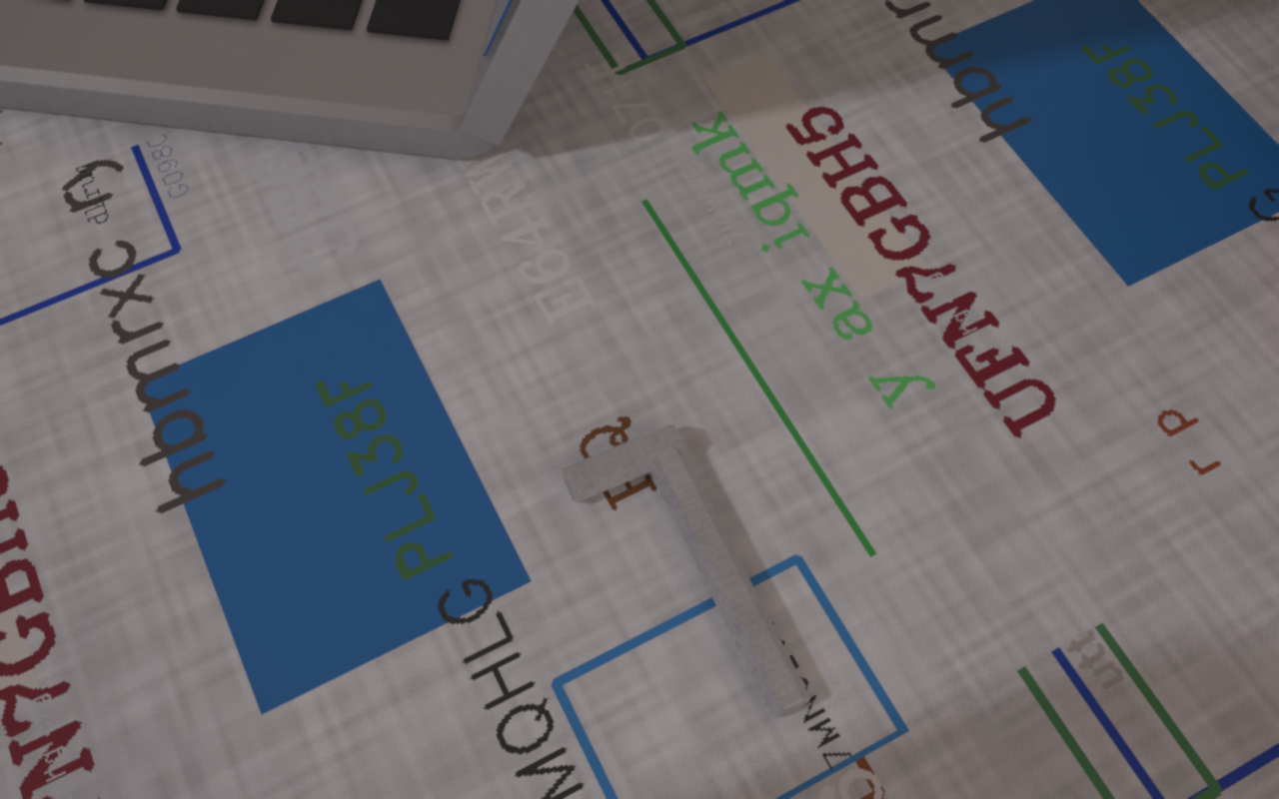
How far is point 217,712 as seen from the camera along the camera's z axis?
0.595ft

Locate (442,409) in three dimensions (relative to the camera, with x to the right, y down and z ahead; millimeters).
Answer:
(-34, 2, 205)

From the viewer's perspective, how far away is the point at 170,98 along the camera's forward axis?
0.224 meters

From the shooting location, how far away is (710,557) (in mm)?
186

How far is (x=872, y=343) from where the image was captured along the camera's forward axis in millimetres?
209

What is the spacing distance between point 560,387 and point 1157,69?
0.137 meters

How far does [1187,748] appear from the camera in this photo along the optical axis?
17.7 centimetres

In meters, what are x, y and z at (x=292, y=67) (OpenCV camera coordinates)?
(-0.065, -0.063, 0.225)

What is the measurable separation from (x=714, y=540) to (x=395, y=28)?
117 mm

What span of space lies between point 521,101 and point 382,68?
0.108ft

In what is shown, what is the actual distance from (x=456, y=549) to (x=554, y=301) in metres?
0.049

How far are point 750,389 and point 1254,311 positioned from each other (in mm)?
91

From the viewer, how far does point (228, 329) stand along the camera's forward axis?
21.3 centimetres

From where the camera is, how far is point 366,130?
223mm

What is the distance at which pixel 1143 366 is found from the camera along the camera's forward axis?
20.7cm

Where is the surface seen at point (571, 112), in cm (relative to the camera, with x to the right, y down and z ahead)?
(-1.3, -5.6, 23.4)

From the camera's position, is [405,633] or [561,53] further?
[561,53]

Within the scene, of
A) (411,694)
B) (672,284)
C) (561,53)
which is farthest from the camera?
(561,53)

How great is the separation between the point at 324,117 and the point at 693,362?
0.083 m

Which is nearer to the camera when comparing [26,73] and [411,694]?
[411,694]

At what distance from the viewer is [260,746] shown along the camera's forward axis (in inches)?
7.05

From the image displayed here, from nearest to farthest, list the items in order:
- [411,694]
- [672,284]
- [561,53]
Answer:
[411,694]
[672,284]
[561,53]
